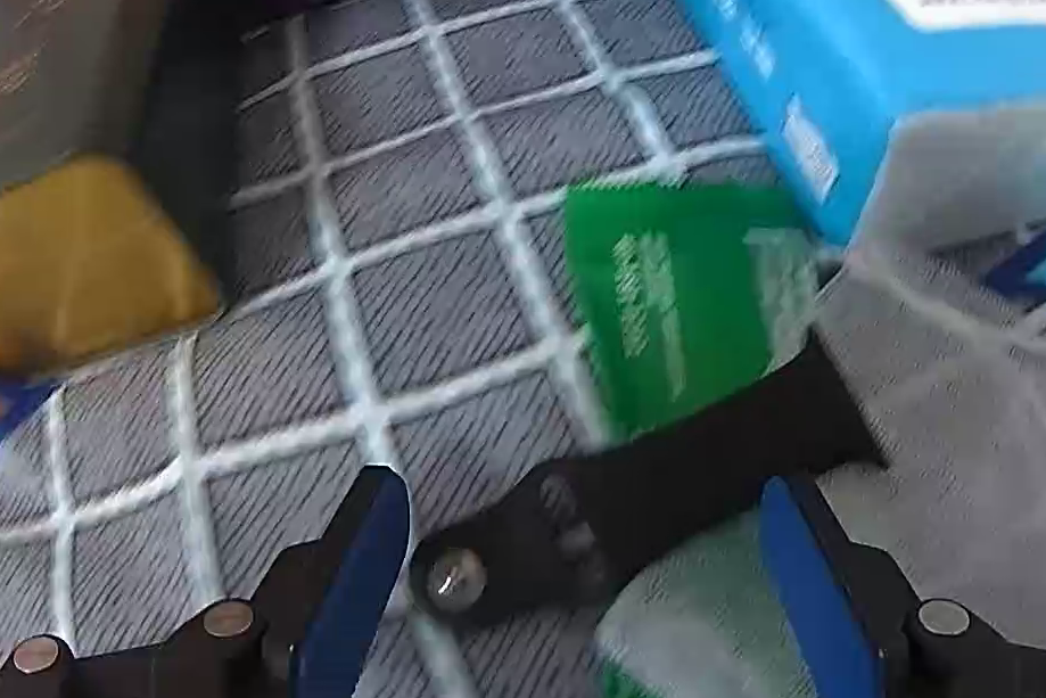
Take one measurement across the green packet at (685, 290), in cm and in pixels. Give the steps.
True span ≈ 5.6 cm
Opposite edges: (579, 318), (815, 258)
Apparent span = sqrt((815 - 579)^2 + (318 - 258)^2) = 244 px
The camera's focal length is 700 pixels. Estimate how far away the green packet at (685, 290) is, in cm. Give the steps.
Depth = focal length * true span / apparent span = 700 * 5.6 / 244 = 16.1 cm
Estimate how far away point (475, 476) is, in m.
0.13
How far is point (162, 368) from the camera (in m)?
0.14
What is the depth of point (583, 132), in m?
0.18
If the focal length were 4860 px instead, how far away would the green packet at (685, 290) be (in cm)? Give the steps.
Depth = focal length * true span / apparent span = 4860 * 5.6 / 244 = 111.5 cm
